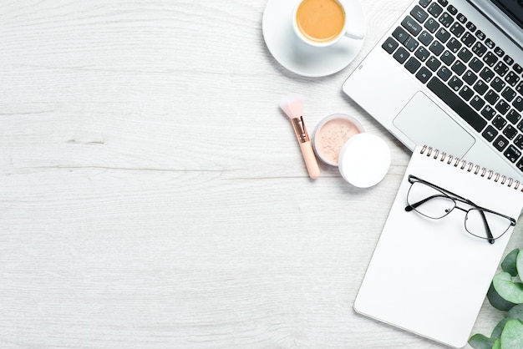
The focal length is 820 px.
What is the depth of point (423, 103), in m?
1.04
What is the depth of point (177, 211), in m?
1.06
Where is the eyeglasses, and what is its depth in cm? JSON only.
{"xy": [447, 204], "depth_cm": 104.7}
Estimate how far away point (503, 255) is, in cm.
106.1
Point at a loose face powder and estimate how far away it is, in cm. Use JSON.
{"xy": [334, 136], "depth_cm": 106.7}
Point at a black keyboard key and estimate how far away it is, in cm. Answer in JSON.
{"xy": [457, 104], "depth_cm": 103.0}
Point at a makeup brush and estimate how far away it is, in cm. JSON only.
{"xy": [301, 131], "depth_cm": 104.9}
